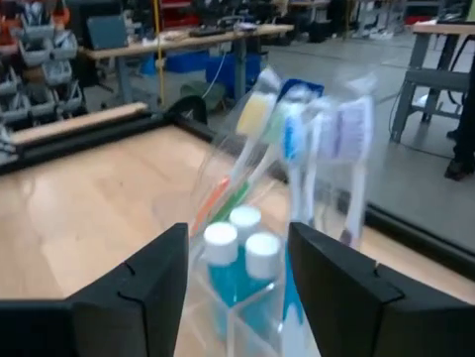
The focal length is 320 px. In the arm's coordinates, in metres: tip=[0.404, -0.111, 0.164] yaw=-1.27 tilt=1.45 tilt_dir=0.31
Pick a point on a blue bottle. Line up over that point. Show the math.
Blue bottle: pixel (220, 233)
Going straight down, the gripper lands: below the image
Offset right in the image ≈ -0.007 m
Offset up in the image ≈ 0.085 m
Image right, in the arm's axes = (cos(yaw), sin(yaw)) = (cos(-1.27), sin(-1.27)) = (0.296, -0.955)
Image up, in the arm's axes = (-sin(yaw), cos(yaw)) = (0.955, 0.296)
Move = offset right × image right + offset up × image up = -0.007 × (0.296, -0.955) + 0.085 × (0.955, 0.296) = (0.079, 0.032) m
Target = tip + move = (0.404, -0.111) + (0.079, 0.032) = (0.483, -0.079) m
Distance to move = √(0.079² + 0.032²) = 0.085 m
Lined up before moving (within 0.02 m)? 0.085 ≥ 0.02, so no
